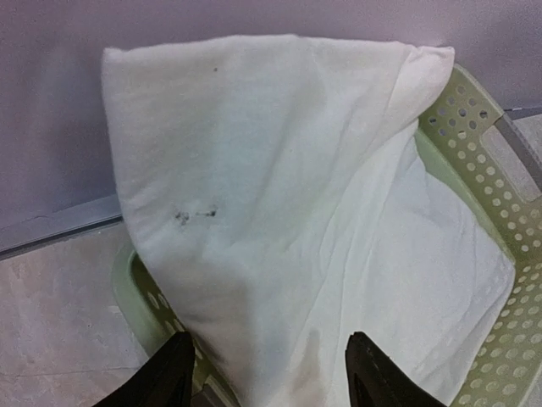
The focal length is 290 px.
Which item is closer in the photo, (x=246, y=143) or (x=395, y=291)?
(x=246, y=143)

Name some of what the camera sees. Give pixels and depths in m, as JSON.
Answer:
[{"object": "pale green basket", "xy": [486, 128], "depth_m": 0.197}]

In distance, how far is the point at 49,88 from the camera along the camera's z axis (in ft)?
0.328

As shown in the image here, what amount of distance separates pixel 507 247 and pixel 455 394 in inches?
6.52

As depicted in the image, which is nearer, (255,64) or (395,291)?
(255,64)

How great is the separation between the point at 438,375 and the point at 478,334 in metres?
0.051

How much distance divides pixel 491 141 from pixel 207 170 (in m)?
0.245

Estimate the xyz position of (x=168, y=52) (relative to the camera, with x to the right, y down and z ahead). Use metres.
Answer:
(-0.025, -0.036, 0.062)

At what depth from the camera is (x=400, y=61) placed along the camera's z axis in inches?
5.61

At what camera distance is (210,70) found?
7.2 centimetres

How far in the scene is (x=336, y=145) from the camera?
129mm

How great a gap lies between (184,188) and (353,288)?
12.9 cm

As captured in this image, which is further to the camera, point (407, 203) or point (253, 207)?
point (407, 203)

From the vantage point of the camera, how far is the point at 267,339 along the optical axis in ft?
0.377

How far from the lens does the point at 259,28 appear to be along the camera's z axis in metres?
0.120

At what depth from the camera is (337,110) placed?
12.1 cm

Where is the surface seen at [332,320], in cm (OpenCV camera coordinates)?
(3.7, 7.0, 15.6)

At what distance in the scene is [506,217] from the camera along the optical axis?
0.703 ft
